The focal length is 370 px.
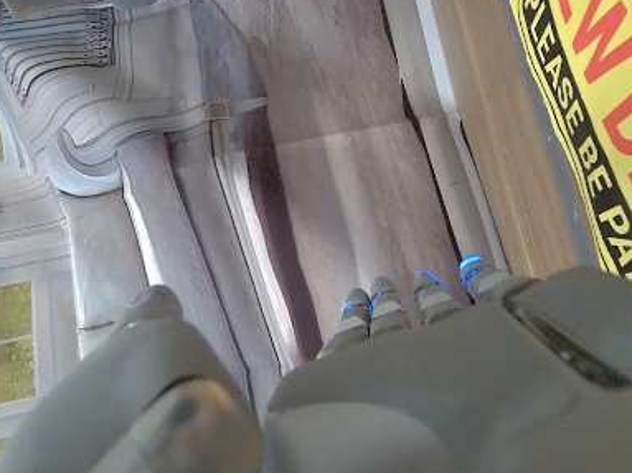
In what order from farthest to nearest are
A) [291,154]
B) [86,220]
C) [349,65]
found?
[86,220], [349,65], [291,154]

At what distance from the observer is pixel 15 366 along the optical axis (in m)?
0.523

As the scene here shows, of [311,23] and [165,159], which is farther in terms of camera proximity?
[311,23]

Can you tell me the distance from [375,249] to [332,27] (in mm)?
275

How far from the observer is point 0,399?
51.3 centimetres

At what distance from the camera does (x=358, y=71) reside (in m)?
0.455

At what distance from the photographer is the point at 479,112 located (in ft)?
1.200

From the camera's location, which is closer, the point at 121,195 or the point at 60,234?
the point at 121,195

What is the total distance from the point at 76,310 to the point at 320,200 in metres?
0.411

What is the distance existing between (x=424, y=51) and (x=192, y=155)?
0.299 meters

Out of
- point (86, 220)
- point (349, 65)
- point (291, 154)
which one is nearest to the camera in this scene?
point (291, 154)

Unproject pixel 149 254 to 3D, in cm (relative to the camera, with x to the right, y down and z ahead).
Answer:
(-21.2, 2.1, 47.1)

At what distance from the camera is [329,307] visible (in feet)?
1.236

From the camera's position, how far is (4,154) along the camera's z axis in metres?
0.603

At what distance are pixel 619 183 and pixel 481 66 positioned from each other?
19.5cm

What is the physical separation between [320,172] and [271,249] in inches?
3.76

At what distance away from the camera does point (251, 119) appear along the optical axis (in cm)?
43.3

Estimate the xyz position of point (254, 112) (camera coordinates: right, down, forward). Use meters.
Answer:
(-0.072, -0.135, 0.437)

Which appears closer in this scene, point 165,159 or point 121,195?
point 165,159

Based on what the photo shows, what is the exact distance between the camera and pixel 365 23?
461 millimetres

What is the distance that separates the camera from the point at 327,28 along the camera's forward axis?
46.8 centimetres

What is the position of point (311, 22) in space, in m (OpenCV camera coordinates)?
(-0.006, -0.253, 0.472)

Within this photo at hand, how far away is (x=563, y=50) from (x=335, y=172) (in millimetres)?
236
